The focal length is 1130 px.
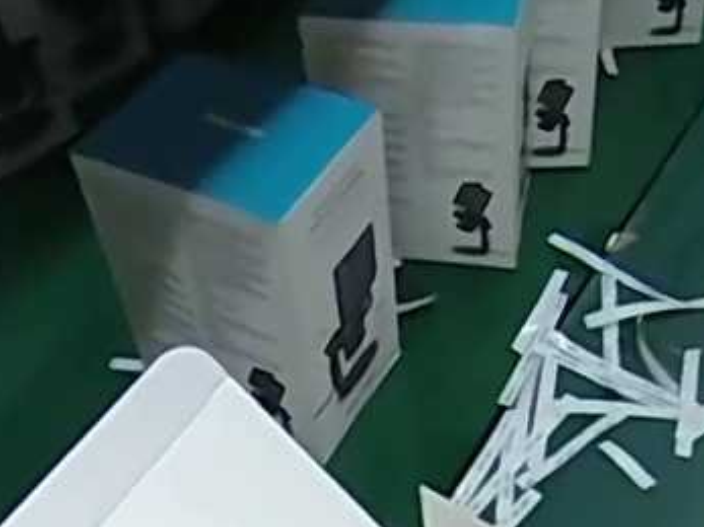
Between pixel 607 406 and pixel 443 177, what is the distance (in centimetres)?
20.1

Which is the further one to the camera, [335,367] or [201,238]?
[335,367]

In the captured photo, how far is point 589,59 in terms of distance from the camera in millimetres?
869

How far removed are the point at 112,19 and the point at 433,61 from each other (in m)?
0.431

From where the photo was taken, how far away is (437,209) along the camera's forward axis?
85.3 cm

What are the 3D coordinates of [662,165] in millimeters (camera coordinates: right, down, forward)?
(266, -84, 960)

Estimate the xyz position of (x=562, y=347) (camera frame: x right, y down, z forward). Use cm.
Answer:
(15.1, 6.0, 80.6)

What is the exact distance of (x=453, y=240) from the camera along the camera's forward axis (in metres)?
0.871

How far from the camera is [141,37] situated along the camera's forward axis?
1.079 metres

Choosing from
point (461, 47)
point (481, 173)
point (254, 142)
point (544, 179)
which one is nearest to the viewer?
point (254, 142)

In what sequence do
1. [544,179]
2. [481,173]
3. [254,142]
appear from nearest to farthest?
[254,142] → [481,173] → [544,179]

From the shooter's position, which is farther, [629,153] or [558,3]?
[629,153]

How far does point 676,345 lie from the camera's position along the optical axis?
0.796 m

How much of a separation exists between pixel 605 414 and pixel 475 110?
225 millimetres

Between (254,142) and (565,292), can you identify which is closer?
(254,142)

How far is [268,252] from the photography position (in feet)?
2.089

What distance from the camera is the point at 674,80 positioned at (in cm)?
102.8

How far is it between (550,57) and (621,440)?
0.985 feet

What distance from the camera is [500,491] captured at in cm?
73.4

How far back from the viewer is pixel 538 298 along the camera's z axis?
0.863 meters

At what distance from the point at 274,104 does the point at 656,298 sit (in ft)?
1.095

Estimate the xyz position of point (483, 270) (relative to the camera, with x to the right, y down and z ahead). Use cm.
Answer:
(10.3, 0.5, 87.7)

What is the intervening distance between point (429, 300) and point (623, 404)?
0.163 m
